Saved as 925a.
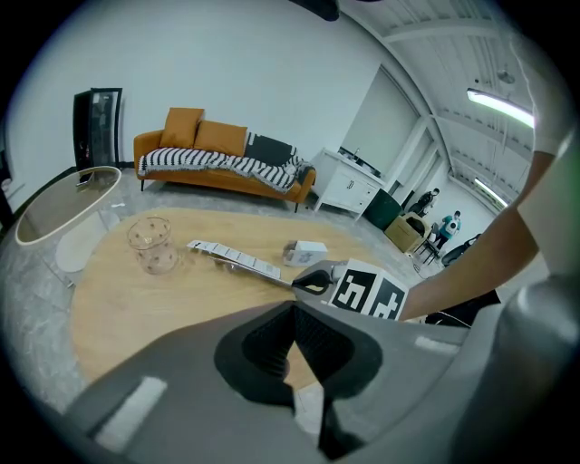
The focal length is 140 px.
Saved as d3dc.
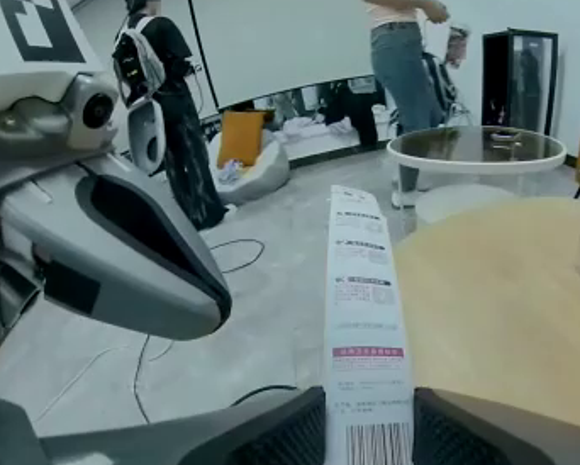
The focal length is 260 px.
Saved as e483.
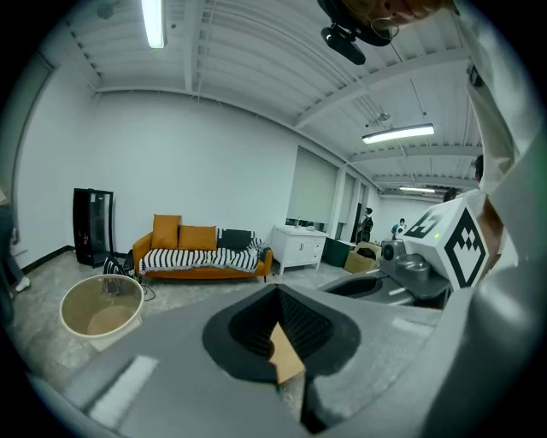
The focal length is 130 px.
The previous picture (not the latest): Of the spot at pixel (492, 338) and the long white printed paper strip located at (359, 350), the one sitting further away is the spot at pixel (492, 338).
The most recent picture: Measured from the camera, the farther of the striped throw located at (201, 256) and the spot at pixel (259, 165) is the spot at pixel (259, 165).
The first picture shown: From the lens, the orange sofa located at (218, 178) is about 105.3 cm away.
